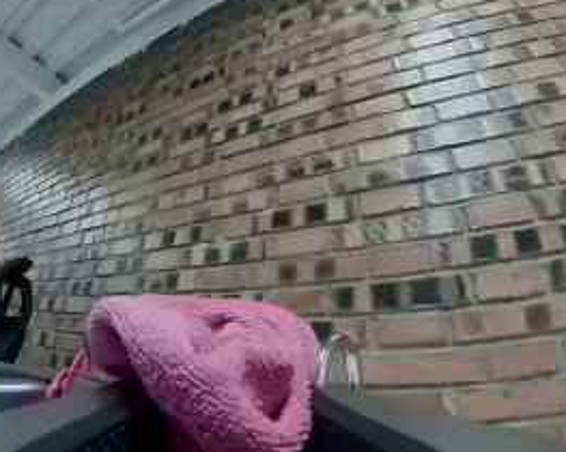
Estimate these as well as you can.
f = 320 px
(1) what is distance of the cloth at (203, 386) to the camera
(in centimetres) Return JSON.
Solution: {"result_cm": 7.1}
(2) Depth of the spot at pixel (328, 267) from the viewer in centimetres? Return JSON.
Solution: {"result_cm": 61.9}
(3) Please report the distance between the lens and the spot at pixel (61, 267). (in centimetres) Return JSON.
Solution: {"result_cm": 98.1}
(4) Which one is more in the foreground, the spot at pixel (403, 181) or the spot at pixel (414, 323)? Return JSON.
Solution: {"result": "spot at pixel (414, 323)"}
